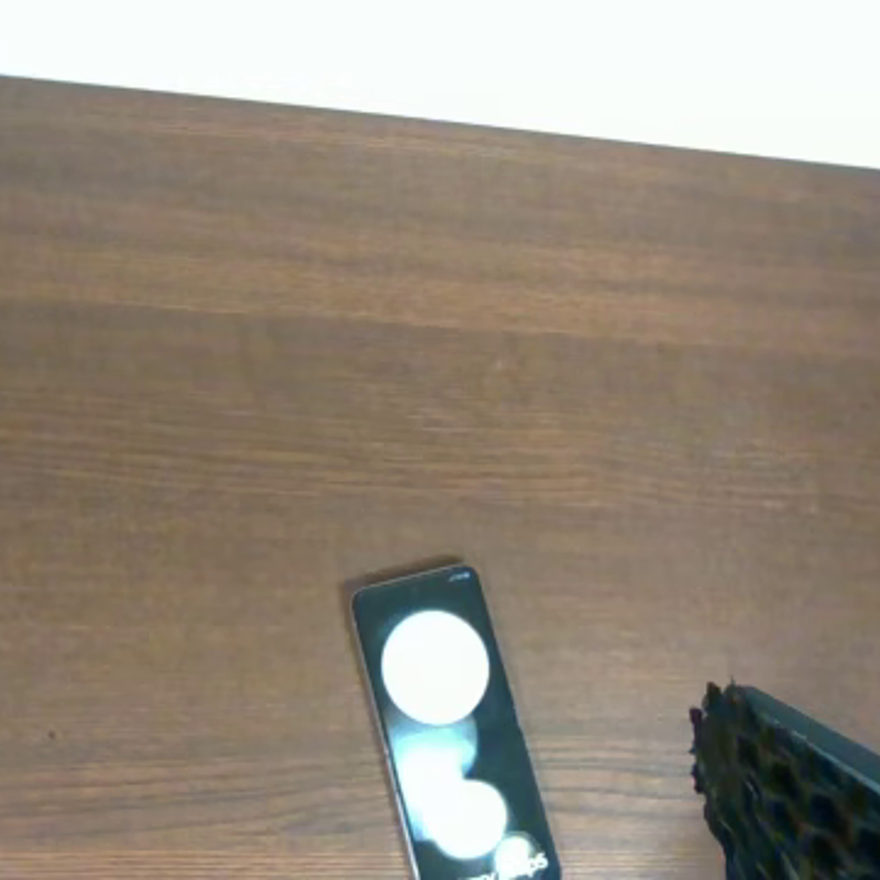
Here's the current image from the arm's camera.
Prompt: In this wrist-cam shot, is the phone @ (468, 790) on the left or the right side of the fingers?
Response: Right

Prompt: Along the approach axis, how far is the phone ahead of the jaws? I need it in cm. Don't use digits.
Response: Twenty-one centimetres

